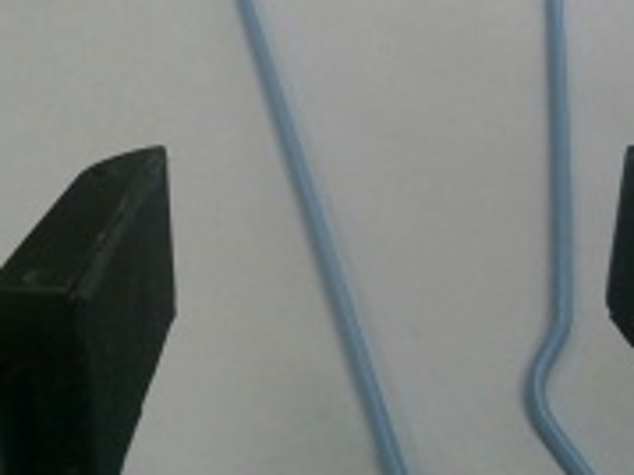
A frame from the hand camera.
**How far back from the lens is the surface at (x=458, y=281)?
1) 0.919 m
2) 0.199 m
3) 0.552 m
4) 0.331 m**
2

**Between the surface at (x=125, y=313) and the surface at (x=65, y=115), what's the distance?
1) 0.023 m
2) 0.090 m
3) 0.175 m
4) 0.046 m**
3

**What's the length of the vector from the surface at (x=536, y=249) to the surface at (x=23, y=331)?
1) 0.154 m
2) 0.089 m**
1

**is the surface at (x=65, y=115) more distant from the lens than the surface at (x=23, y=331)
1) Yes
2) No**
1

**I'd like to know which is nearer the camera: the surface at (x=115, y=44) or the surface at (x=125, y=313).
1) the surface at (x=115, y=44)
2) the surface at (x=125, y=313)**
2

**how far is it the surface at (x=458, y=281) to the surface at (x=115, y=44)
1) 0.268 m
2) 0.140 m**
2

